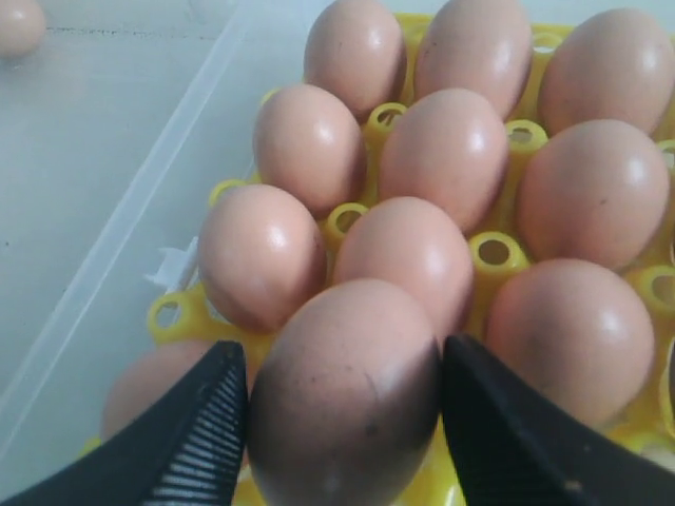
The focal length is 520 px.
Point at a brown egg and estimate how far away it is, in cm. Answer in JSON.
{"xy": [343, 415], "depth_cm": 10.0}
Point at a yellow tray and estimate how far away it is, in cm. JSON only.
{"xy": [645, 426], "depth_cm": 12.5}
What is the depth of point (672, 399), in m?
0.122
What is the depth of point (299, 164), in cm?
16.6
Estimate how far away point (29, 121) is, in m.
0.310
